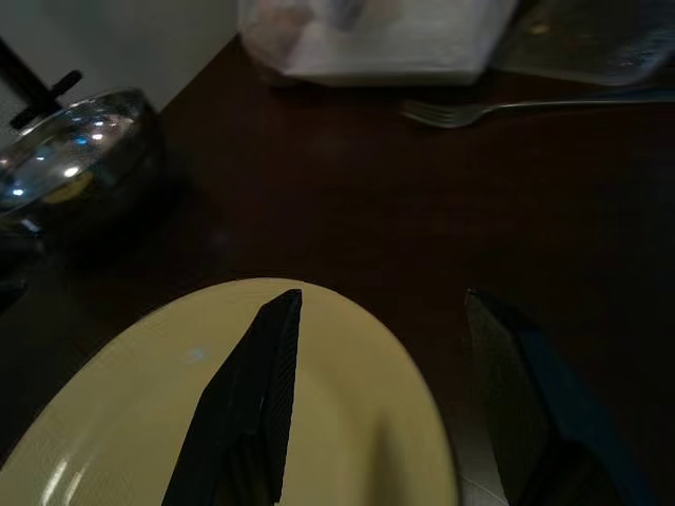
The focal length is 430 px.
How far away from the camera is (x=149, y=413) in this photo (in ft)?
0.710

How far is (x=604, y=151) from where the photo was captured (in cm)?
23.1

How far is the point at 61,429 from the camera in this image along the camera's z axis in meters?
0.217

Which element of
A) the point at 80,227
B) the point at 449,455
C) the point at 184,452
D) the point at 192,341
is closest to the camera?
the point at 184,452

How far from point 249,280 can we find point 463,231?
0.393 feet

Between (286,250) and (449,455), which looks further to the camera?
(286,250)

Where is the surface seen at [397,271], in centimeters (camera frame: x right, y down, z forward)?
(3.2, 1.2, 22.3)

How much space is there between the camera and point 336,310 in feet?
0.675

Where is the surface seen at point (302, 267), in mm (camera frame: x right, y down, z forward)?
(-20, 11, 249)

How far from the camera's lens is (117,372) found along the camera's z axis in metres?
0.228

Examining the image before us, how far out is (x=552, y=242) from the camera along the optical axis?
0.201 metres

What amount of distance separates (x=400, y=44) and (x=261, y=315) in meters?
0.284

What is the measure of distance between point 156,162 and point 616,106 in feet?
1.074

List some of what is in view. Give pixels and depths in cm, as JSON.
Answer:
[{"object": "plate", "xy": [335, 422], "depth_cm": 17.7}]

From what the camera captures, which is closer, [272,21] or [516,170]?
[516,170]

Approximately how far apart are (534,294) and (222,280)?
0.177m

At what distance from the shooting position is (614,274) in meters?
0.180

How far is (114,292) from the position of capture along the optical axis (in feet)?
0.981
